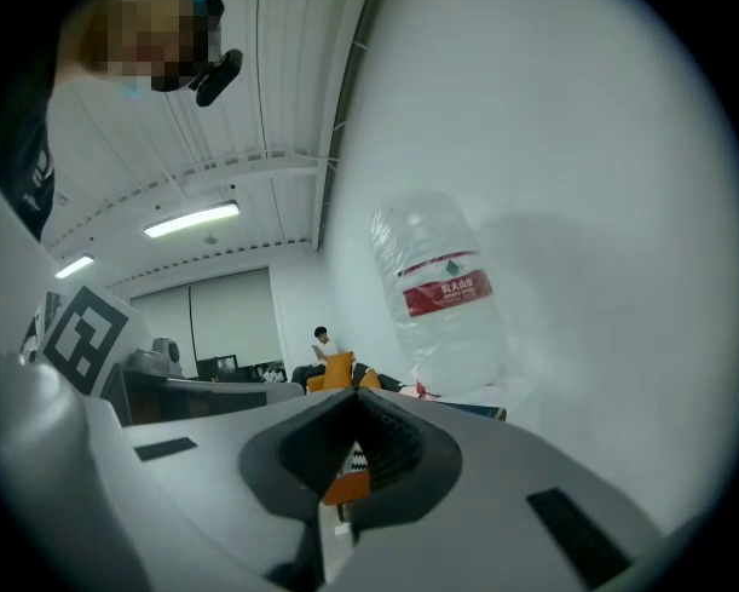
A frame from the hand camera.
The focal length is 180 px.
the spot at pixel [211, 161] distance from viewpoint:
116.7cm
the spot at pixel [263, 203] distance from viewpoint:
205.0cm
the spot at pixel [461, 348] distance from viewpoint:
32.9cm
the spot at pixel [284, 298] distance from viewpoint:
308.8cm
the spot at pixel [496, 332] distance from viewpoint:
33.0cm
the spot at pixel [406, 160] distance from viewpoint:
69.2cm
